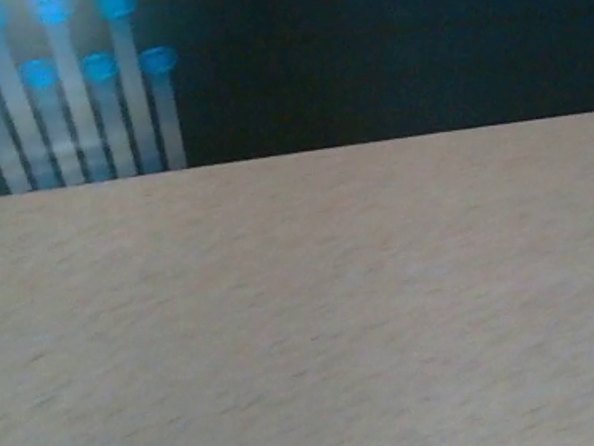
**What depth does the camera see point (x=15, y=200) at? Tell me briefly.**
18.2 inches, roughly.

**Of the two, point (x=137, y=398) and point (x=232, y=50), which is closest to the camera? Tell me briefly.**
Point (x=137, y=398) is in front.

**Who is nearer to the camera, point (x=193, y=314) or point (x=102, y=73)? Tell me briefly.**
Point (x=193, y=314) is closer.

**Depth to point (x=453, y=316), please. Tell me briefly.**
Close to 14.4 inches.

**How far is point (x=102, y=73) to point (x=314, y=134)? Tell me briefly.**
roughly 6.2 inches

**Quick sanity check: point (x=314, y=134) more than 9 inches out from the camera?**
yes

